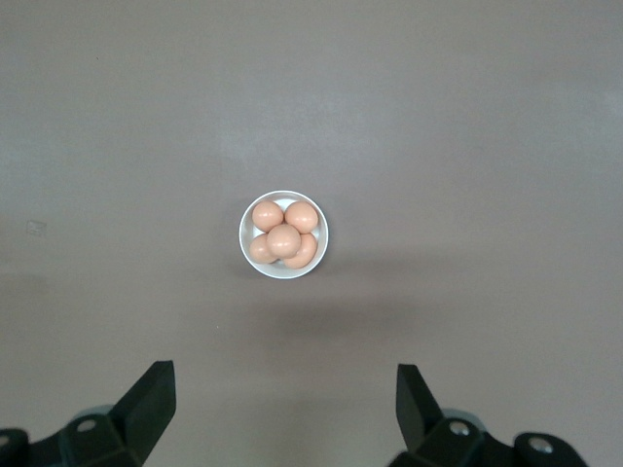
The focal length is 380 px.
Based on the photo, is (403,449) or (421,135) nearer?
(421,135)

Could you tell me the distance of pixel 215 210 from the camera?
545mm

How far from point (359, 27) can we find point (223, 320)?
461 mm

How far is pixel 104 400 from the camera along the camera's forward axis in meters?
0.586

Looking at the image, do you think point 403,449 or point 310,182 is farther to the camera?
point 403,449

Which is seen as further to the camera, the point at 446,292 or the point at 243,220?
the point at 446,292

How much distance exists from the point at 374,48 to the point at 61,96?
17.38 inches

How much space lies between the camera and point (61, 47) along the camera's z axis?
1.690ft

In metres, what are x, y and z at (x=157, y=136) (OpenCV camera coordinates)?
(-0.222, -0.139, 0.531)

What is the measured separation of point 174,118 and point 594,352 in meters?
0.715

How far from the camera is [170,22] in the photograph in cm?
51.0

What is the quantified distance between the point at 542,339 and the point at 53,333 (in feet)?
2.452

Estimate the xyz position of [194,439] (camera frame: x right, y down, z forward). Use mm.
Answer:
(-191, 326, 595)

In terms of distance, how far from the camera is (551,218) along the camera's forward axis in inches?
21.41

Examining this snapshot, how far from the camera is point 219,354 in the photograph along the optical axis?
0.575 meters

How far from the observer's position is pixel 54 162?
53.7 cm

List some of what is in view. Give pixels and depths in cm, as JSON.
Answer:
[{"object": "bowl", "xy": [283, 273], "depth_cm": 52.0}]

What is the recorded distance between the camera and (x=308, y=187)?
54.0cm
